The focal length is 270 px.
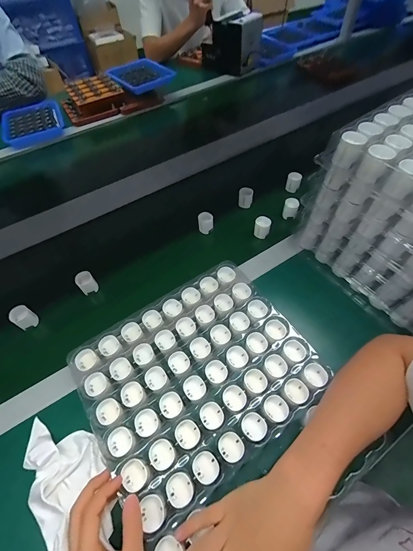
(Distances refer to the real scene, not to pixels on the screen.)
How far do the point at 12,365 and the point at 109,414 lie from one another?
21.3 centimetres

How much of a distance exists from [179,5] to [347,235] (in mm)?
1330

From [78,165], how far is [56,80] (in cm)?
177.2

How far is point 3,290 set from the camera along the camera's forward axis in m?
0.437

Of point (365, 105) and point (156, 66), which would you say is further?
point (156, 66)

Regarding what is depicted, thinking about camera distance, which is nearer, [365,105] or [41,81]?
[365,105]

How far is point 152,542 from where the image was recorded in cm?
27.2

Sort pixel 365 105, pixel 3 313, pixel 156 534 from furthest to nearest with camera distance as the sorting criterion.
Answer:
pixel 365 105, pixel 3 313, pixel 156 534

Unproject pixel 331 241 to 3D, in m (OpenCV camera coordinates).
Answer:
(0.206, -0.057, 0.442)

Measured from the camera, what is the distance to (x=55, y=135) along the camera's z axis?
80.2 centimetres

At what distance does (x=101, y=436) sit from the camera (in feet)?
1.095

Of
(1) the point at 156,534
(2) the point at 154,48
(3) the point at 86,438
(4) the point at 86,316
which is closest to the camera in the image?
(1) the point at 156,534

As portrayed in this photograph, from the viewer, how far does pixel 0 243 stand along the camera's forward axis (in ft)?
1.892

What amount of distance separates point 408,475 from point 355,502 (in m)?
0.431

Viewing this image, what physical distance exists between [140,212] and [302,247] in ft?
1.176

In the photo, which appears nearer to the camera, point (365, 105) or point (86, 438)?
point (86, 438)

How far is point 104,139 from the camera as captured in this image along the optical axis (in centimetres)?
85.2

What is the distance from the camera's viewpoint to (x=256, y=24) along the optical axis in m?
0.932

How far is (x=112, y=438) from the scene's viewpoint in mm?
335

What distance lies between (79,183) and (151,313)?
68.2 centimetres

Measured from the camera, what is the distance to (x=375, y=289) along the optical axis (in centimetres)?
41.7

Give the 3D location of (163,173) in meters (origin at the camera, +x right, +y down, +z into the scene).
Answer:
(-0.124, -0.295, 0.773)

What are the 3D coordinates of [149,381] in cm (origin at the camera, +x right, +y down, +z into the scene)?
(-7.8, 14.7, 36.9)
